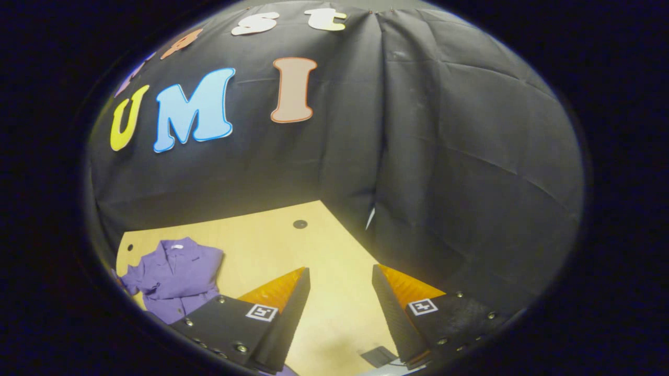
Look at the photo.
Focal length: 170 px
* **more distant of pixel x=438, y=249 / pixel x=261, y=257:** Pixel x=438, y=249.
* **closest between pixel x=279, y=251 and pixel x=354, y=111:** Pixel x=279, y=251.
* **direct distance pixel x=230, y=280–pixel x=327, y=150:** 693 mm.
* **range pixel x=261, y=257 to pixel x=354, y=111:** 748 mm.
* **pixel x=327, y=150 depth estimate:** 744 mm.
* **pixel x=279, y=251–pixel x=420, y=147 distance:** 655 mm.
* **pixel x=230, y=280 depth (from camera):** 343 mm.
